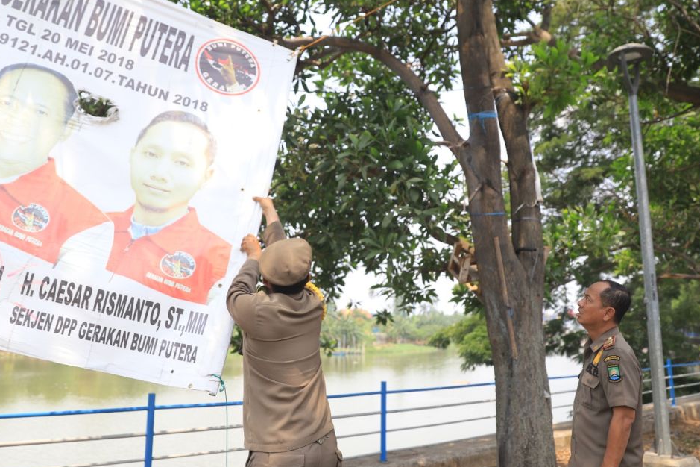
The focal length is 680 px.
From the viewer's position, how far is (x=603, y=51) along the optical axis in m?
7.46

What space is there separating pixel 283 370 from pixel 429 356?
5724 centimetres

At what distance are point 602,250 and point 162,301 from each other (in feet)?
14.6

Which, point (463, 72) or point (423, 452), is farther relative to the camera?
point (423, 452)

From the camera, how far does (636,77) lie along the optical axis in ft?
24.8

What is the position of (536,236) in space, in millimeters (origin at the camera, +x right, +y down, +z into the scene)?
(1566, 26, 5873)

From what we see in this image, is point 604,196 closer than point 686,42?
No

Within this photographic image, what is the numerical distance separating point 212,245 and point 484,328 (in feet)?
51.8

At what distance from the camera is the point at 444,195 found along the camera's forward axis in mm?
5495

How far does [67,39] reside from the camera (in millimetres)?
3527

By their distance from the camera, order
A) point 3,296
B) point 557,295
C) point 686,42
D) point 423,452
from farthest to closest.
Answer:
point 557,295
point 686,42
point 423,452
point 3,296

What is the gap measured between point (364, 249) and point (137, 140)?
2680mm

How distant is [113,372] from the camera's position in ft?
10.9

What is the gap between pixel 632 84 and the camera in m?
7.62

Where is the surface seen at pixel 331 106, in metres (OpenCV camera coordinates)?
(-0.16, -1.11, 5.93)

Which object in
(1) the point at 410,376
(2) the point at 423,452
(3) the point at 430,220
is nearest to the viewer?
(3) the point at 430,220

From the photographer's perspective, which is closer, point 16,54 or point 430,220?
point 16,54

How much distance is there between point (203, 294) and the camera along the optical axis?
3.55 metres

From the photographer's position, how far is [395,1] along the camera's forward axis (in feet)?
19.3

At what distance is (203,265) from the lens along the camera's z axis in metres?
3.59

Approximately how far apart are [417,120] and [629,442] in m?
3.43

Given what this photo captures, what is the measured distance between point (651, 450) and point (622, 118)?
650cm

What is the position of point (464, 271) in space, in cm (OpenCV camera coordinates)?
(99, 33, 603)
